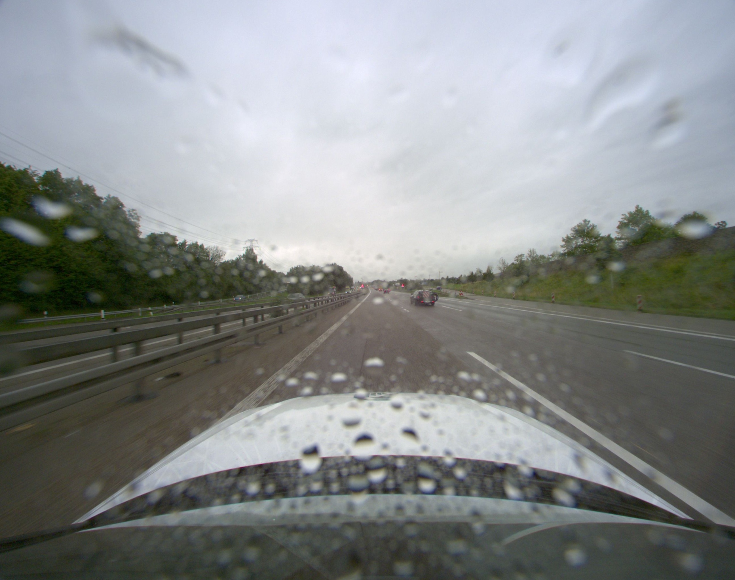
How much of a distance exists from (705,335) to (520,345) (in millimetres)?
6134

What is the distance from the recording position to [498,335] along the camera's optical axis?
8.91 meters

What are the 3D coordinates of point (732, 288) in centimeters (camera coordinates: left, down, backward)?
(-2126, 0, -1624)

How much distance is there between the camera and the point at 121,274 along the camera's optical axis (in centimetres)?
3967

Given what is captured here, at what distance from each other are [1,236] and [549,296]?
57163 millimetres

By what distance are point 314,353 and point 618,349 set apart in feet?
23.6

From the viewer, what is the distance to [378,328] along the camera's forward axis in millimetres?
10547

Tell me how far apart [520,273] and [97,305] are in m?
63.7

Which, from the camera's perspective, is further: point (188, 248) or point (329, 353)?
point (188, 248)

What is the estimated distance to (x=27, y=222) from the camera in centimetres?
2790

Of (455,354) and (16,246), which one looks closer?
(455,354)

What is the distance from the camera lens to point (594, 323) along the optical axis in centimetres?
1113

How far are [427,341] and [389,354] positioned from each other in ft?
6.16

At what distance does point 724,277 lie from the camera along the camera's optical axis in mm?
17770

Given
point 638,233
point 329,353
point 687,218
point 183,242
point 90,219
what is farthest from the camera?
point 183,242

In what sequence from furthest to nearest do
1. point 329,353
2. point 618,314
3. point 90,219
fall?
point 90,219 > point 618,314 > point 329,353

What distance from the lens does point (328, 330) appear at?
10492 millimetres

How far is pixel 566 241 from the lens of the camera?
162ft

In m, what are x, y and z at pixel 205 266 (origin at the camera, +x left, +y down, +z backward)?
(40.69, -5.16, -66.90)

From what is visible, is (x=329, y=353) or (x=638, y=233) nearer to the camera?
(x=329, y=353)

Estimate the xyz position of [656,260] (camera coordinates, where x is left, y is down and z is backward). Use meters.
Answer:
(-25.60, -2.45, -24.76)

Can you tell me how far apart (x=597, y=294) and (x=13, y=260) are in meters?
57.8

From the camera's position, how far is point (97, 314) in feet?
100
